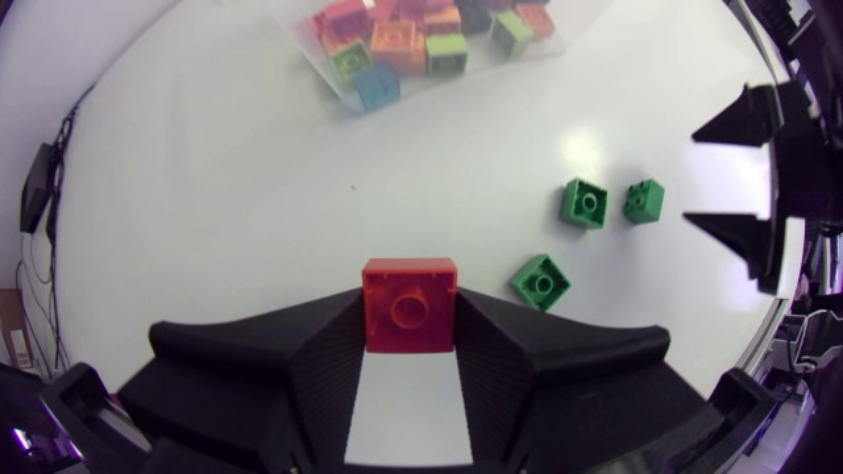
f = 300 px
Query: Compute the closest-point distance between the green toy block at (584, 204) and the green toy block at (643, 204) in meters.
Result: 0.029
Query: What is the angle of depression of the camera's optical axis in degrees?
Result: 86
